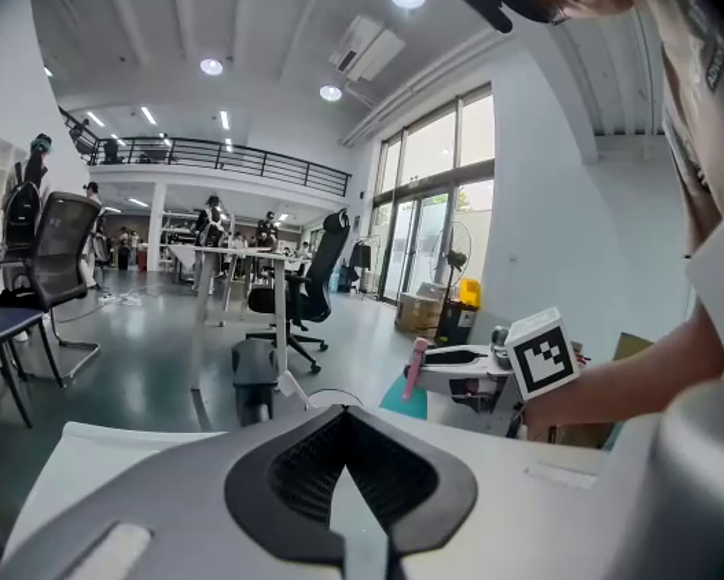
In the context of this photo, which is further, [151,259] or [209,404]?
[151,259]

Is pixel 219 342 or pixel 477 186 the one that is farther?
pixel 477 186

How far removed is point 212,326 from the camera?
1622mm

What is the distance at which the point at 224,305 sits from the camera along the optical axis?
1.644 meters

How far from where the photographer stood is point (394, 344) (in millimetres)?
2168

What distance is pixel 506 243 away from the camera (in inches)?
90.45

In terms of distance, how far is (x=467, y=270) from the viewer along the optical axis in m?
3.024

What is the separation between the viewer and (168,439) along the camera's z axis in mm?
168

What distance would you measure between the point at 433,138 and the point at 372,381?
15.408 feet

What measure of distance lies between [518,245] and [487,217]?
0.839 m

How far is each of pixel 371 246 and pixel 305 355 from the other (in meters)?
4.189

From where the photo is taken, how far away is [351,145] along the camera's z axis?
224.61 inches

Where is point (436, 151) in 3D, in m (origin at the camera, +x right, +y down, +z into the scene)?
(1.492, -2.743, 3.692)

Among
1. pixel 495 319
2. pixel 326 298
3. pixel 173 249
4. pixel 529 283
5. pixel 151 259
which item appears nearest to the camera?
pixel 326 298

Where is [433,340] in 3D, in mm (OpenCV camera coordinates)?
(906, 619, 2511)

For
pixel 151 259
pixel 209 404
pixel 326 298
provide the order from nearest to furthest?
1. pixel 209 404
2. pixel 326 298
3. pixel 151 259

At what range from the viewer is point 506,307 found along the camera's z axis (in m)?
2.219

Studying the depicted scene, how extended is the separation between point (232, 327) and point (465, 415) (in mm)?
1997

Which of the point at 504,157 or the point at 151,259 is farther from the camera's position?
the point at 151,259

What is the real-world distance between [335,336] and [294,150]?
550.6cm

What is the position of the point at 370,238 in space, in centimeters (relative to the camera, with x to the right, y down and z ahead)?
(21.3, -129.4, 517.0)

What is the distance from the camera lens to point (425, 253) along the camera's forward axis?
3.881m

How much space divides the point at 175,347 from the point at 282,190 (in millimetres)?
5020
